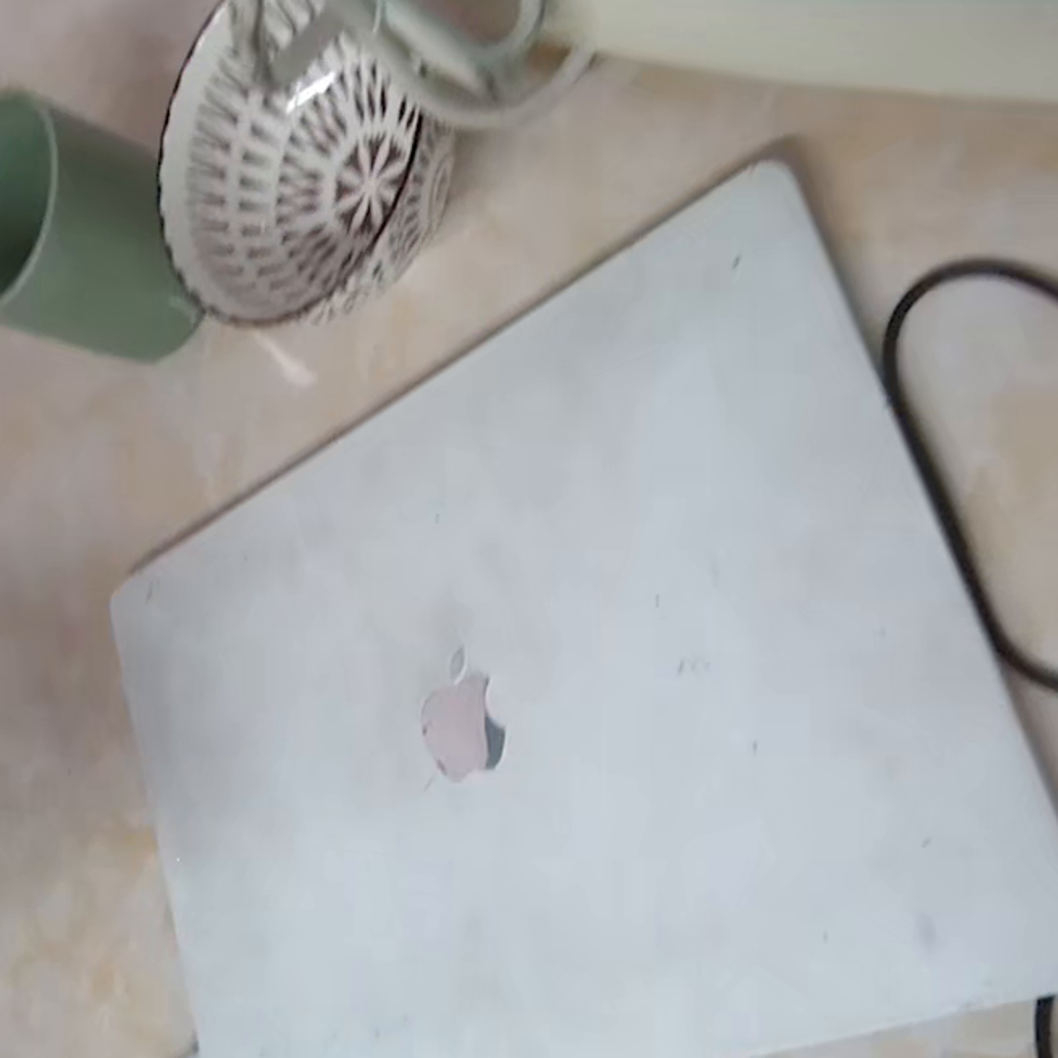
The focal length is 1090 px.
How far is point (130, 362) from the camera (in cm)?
47.9
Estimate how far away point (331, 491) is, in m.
0.393
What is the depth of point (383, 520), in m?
0.378
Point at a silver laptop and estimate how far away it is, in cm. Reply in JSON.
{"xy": [590, 771], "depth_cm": 32.8}
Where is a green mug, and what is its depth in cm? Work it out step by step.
Location: (73, 178)
Edge pixels: (32, 332), (116, 136)
Size in the image = sqrt((116 - 32)^2 + (332 - 136)^2) = 213 px
True size ≈ 7.5 cm
Distance from the camera = focal length * true size / size in the image = 1090 * 7.5 / 213 = 38.4 cm
